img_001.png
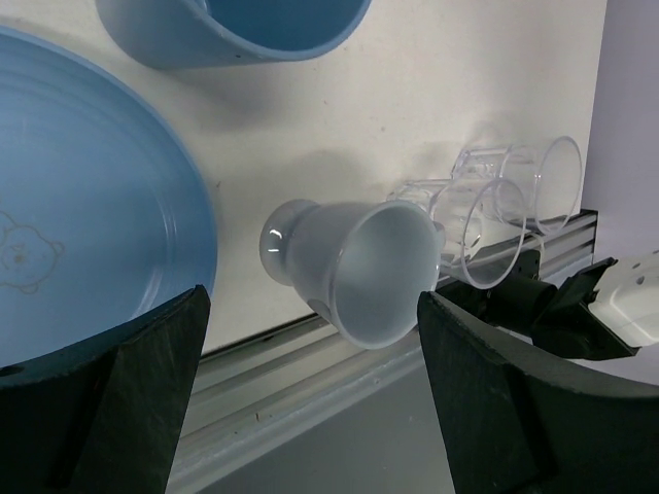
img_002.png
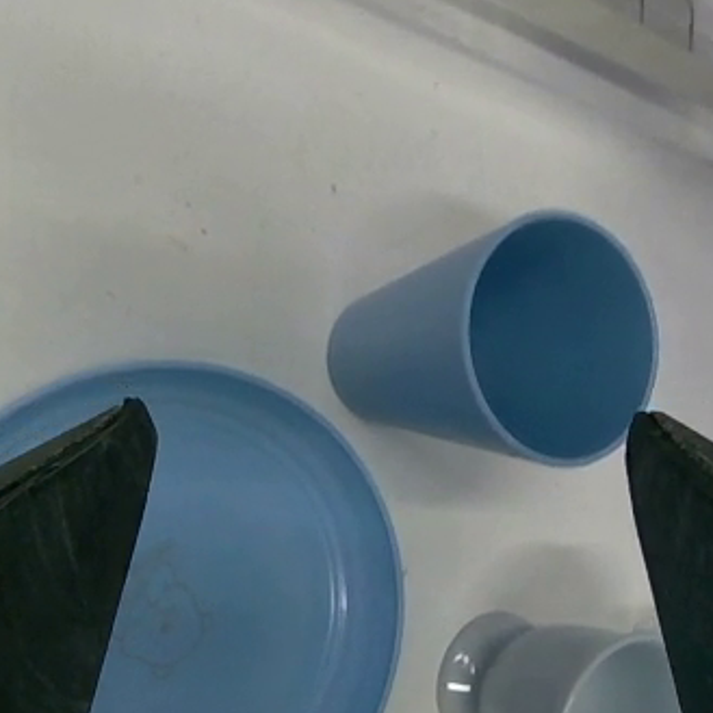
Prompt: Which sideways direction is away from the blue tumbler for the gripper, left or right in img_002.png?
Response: left

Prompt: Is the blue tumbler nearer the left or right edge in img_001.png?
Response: left

